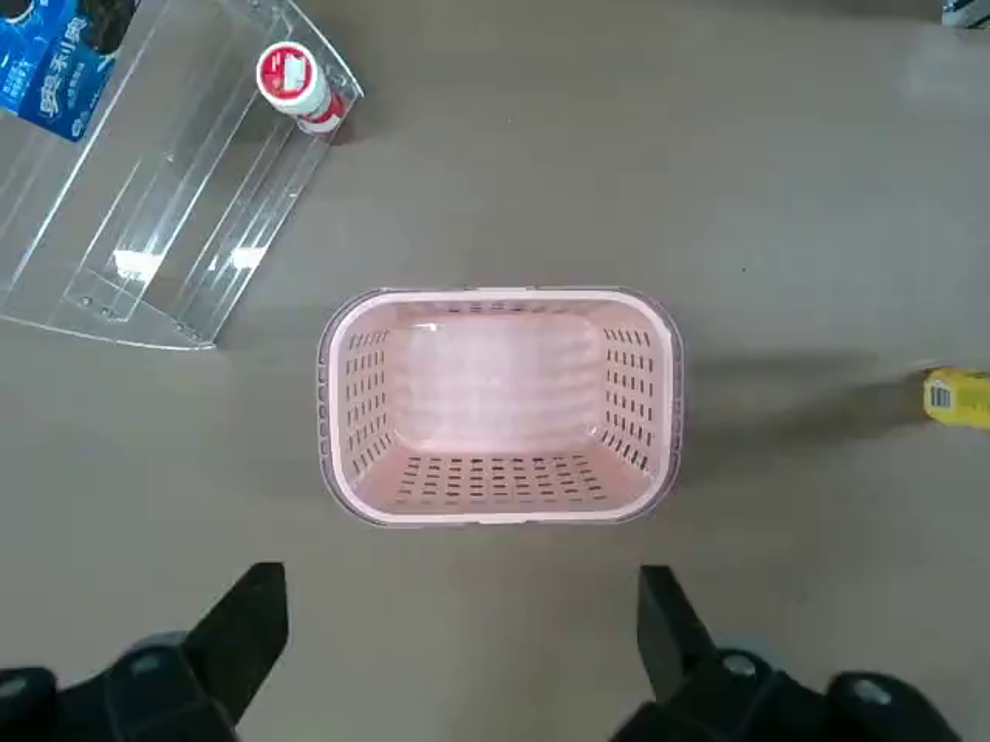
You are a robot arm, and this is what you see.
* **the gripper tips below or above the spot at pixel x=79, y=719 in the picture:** Above.
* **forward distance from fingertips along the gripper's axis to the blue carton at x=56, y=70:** 256 millimetres.
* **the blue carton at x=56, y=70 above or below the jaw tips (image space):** Above.
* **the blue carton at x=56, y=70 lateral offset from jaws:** Left by 283 millimetres.
